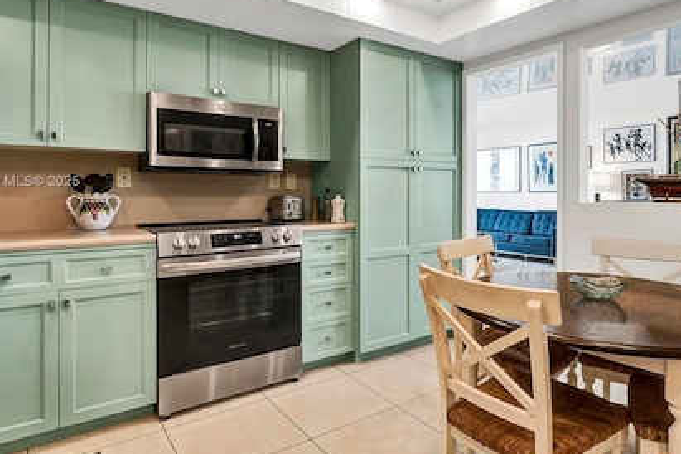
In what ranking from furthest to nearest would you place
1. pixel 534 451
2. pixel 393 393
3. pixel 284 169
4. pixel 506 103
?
pixel 506 103, pixel 284 169, pixel 393 393, pixel 534 451

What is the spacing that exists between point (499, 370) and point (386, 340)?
209cm

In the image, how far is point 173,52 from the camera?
282 cm

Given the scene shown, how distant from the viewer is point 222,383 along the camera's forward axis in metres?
2.80

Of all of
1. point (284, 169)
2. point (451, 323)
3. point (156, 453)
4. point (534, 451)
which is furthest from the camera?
point (284, 169)

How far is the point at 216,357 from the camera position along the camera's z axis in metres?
2.78

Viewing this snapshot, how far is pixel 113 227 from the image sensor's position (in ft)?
9.69

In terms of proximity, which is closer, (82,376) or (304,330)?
(82,376)

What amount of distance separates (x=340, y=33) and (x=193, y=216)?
61.3 inches

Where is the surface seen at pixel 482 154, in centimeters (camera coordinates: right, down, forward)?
(282, -142, 874)

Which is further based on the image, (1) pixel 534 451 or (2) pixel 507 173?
(2) pixel 507 173

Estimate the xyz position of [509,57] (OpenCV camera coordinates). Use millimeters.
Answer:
(1247, -1250, 3182)

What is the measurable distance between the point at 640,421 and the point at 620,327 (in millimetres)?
308

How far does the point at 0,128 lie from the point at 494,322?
8.24ft

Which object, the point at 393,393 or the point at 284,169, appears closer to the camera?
the point at 393,393

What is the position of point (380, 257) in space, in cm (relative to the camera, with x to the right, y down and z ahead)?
(30, 21, 329)

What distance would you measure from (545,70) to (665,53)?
1893 mm

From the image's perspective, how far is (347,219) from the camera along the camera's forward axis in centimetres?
328

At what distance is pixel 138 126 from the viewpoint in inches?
109

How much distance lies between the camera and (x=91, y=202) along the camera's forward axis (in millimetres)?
2765

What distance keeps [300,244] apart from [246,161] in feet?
2.09

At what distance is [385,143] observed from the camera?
3.23 m

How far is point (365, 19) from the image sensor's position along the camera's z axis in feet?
8.95
